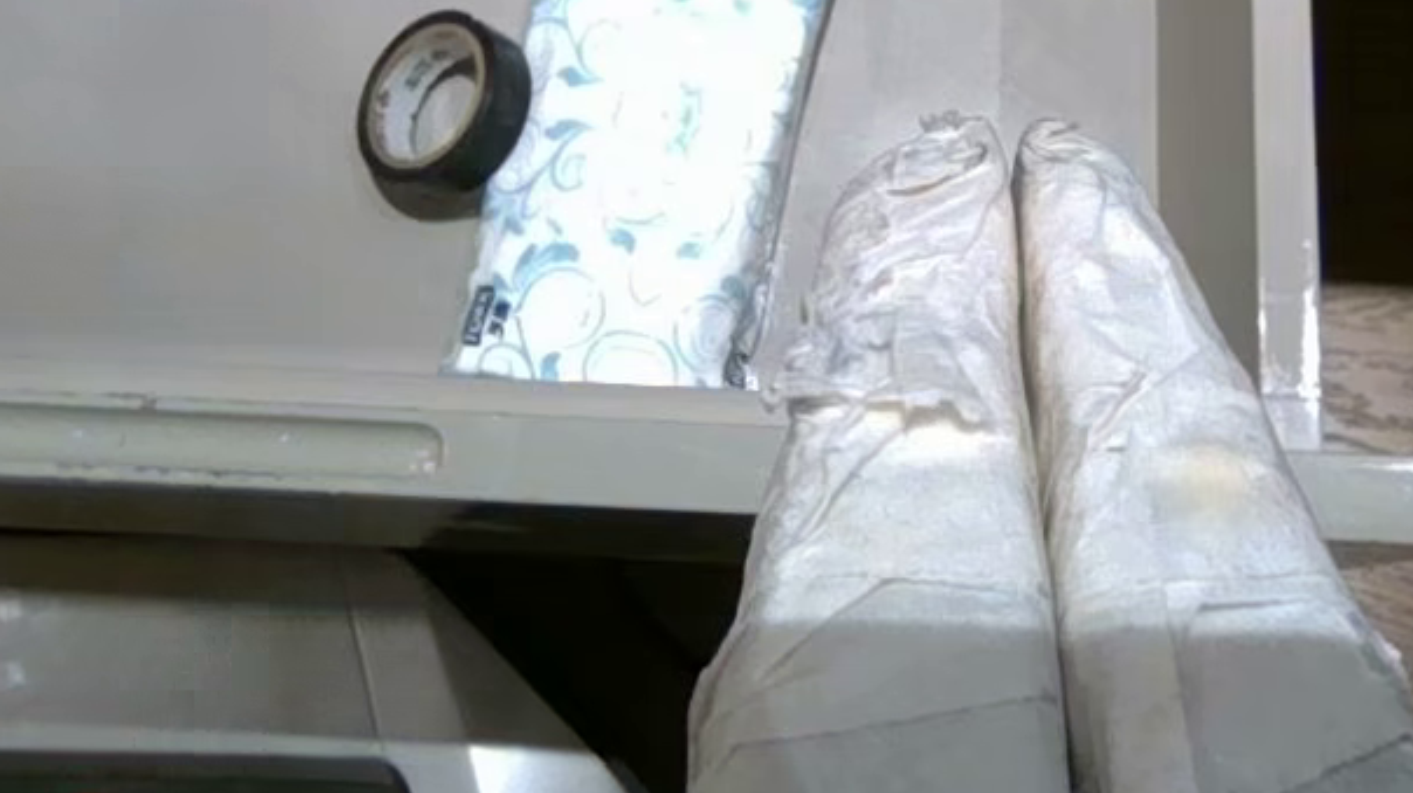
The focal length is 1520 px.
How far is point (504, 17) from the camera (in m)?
0.549
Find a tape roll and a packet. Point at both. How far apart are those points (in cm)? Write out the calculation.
Tape roll: at (445, 104), depth: about 53.3 cm
Packet: at (658, 122), depth: about 50.2 cm
Offset in the image plane: about 8.0 cm
Depth offset = 53.3 - 50.2 = 3.1 cm
Straight-line distance = sqrt(offset in the image plane^2 + depth offset^2) = sqrt(8.0^2 + 3.1^2) = 8.6 cm
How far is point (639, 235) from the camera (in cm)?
49.1
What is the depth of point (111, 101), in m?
0.542
